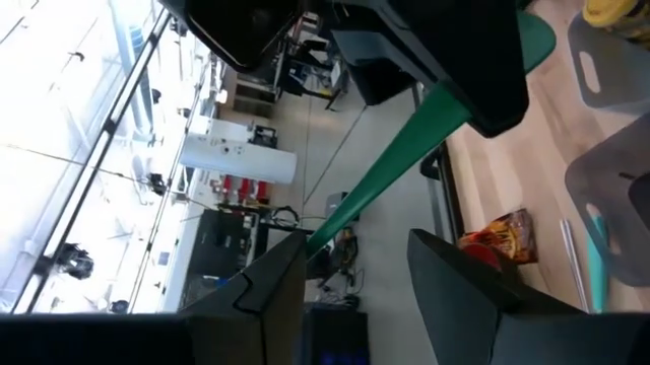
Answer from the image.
In camera coordinates, the surface at (325, 192) has a depth of 477 centimetres.
Comparing the surface at (547, 155) and the surface at (72, 125), the smaller distance from the camera belongs to the surface at (547, 155).
Depth-wise, of the surface at (391, 214) and the surface at (185, 187), the nearer is the surface at (391, 214).
